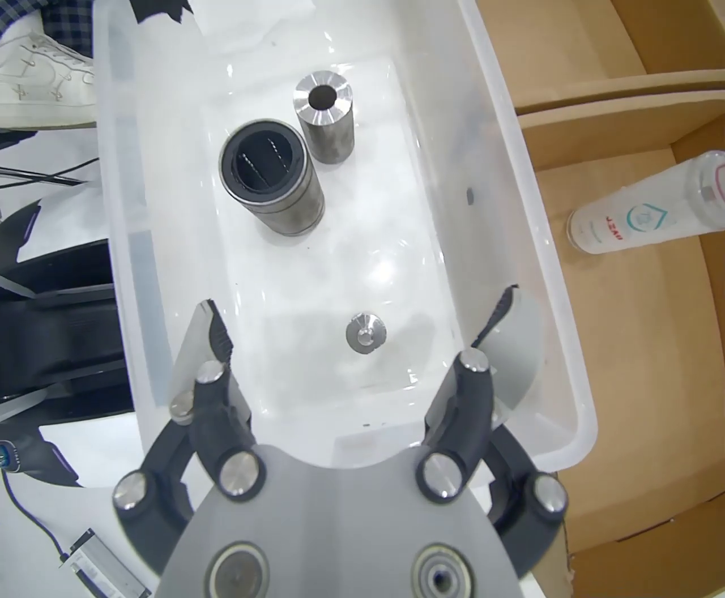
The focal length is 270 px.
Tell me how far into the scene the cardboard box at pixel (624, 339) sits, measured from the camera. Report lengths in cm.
Roughly 19.9 centimeters from the viewpoint.
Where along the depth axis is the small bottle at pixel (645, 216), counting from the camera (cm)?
About 14.1 centimeters from the camera.
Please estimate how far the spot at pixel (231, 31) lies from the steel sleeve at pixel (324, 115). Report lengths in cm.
They're about 10.5 centimeters apart.
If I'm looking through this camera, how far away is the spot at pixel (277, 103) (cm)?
21.7 centimeters from the camera.
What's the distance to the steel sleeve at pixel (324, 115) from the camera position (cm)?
About 16.5 centimeters.
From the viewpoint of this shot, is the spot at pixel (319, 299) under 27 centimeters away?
Yep
